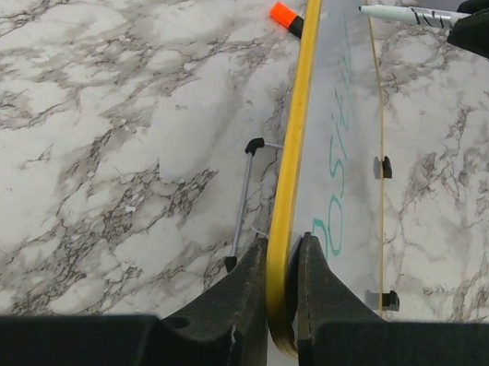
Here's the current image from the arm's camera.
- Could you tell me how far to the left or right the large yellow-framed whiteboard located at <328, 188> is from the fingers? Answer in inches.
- Around 0.8 inches right.
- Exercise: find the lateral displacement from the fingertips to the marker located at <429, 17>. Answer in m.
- Looks like 0.085 meters right.
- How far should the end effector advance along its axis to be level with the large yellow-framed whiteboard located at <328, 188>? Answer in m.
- 0.045 meters ahead.
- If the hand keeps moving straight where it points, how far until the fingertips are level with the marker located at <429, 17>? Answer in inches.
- Estimated 6.3 inches.
